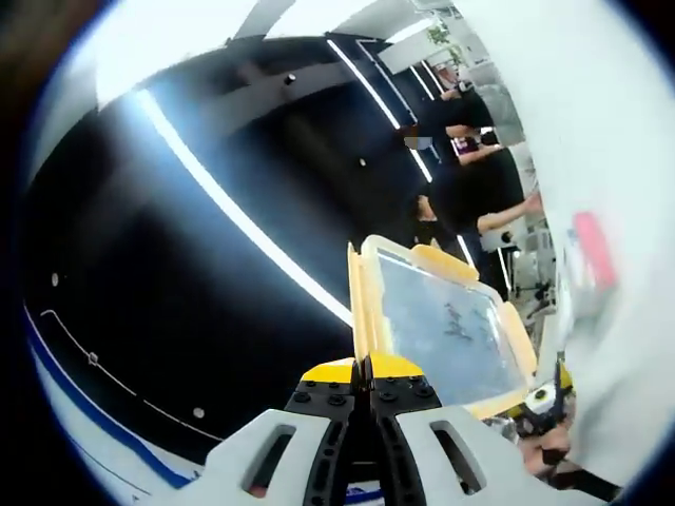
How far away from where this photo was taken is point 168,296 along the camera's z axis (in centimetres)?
132.7
